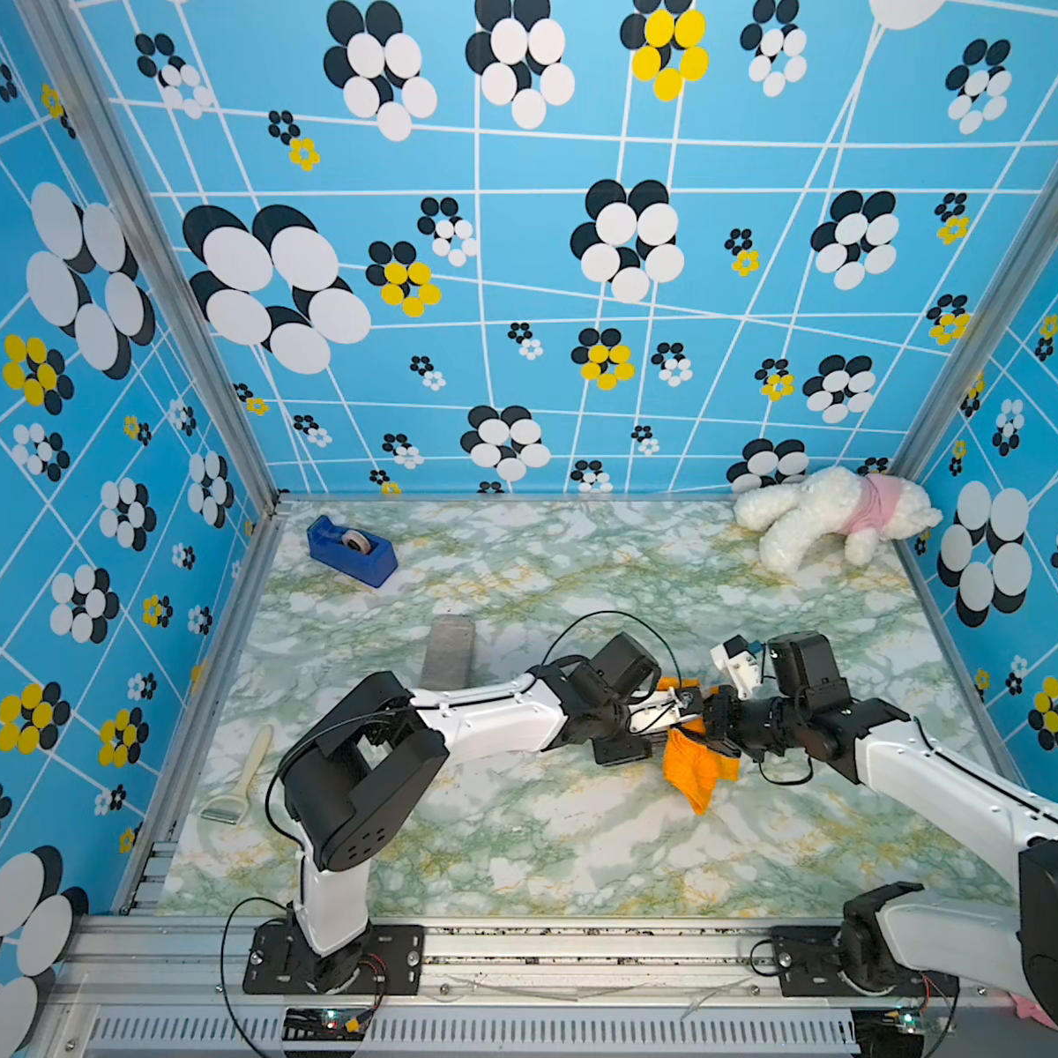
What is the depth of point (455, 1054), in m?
0.698
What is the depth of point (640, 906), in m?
0.792
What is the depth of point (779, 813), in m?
0.862
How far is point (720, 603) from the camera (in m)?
1.074
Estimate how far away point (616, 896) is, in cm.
80.1
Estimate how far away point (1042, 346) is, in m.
0.889
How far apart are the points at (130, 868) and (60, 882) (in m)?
0.122
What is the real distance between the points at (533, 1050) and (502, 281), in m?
0.976
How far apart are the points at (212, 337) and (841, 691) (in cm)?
101.1
